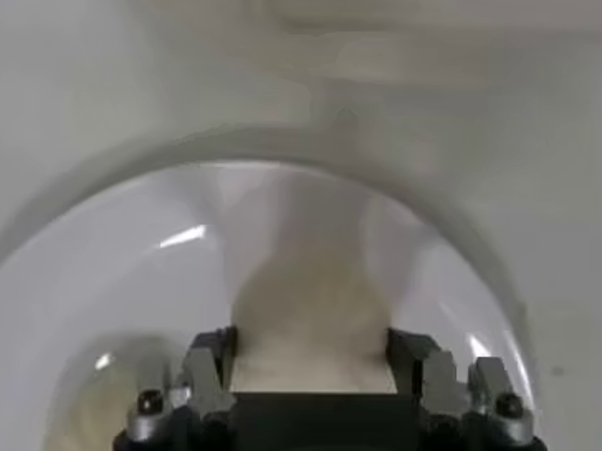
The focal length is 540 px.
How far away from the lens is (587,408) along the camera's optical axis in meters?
0.338

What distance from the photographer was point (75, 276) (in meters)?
0.279

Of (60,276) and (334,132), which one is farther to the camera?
(334,132)

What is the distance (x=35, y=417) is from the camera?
284mm

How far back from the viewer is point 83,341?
0.941ft

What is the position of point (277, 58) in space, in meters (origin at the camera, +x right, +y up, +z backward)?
(-0.014, 0.098, -0.314)

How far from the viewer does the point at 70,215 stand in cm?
26.9

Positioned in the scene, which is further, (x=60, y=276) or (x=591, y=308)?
(x=591, y=308)

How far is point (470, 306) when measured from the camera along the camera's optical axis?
305mm

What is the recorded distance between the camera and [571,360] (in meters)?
0.337

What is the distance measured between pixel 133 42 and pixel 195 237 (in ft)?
0.389

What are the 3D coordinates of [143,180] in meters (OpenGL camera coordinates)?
(-0.081, 0.023, -0.274)

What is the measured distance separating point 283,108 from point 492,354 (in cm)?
18.2

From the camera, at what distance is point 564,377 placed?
337mm

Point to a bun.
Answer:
[311,321]

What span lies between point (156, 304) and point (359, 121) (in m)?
0.157

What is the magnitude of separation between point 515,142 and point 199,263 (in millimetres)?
205
